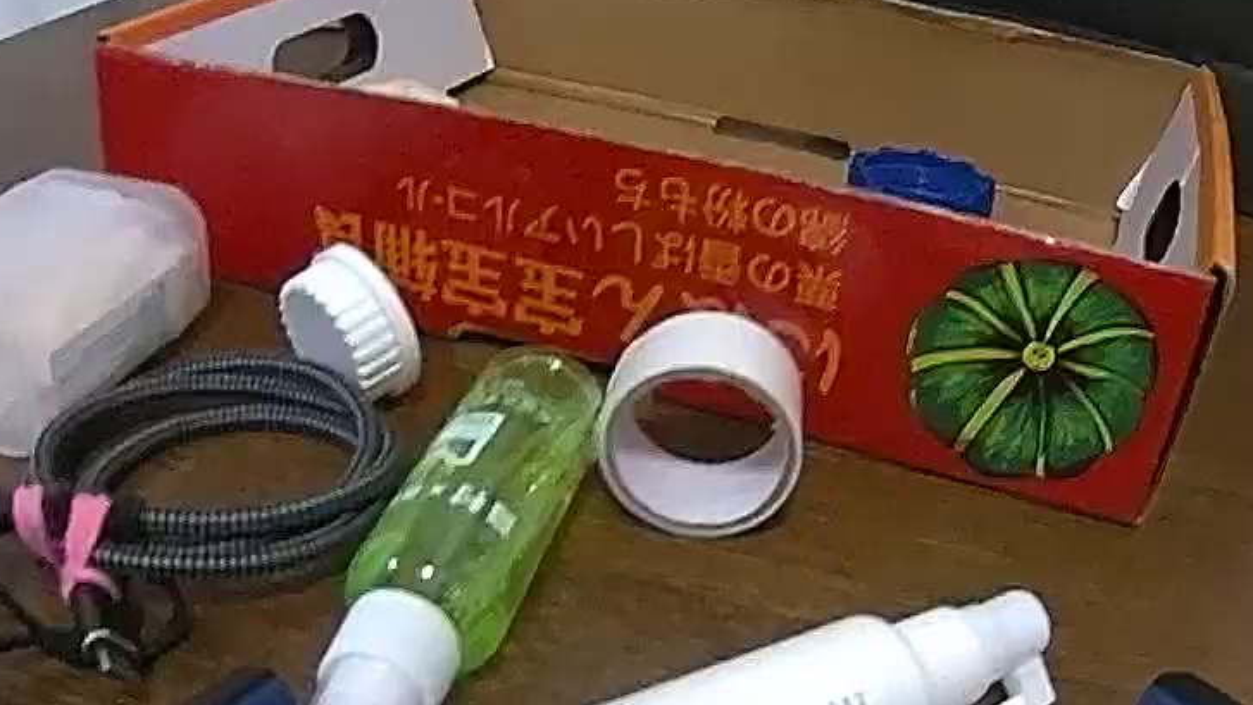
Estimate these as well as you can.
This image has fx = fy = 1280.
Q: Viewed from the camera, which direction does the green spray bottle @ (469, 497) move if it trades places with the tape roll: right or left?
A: right
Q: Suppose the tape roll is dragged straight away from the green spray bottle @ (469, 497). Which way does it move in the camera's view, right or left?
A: right
